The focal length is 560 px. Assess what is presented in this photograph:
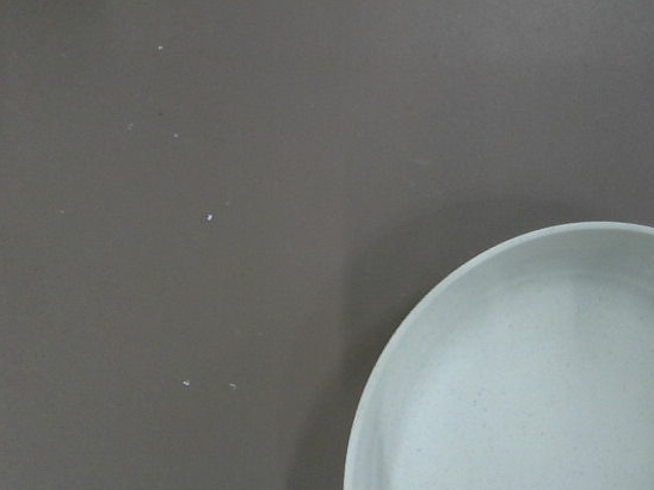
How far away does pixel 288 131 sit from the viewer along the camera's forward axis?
230 millimetres

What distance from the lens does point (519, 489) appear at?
227mm

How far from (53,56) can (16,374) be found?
126 millimetres

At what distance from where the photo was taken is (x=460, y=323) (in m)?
0.23

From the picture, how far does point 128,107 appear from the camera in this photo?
0.727 feet

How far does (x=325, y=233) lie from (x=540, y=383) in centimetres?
10.9

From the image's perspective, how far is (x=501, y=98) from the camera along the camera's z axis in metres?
0.24

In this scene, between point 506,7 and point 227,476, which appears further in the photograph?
point 506,7

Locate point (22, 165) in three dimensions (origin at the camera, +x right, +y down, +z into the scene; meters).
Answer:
(-0.119, -0.031, 0.215)

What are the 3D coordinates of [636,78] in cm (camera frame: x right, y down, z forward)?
(13.8, -7.5, 25.3)

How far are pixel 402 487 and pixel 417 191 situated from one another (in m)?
0.12

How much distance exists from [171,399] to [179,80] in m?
0.13

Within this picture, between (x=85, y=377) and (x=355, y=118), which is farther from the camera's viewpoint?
(x=355, y=118)

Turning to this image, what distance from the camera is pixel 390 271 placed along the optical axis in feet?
0.76

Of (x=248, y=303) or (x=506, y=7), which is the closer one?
(x=248, y=303)

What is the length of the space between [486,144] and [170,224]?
13.7cm

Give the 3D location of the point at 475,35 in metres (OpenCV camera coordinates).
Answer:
(0.064, -0.091, 0.244)

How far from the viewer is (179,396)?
0.22 metres

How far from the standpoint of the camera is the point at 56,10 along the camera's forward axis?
221mm

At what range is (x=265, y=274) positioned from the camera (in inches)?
8.83

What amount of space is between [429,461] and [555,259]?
0.10 meters
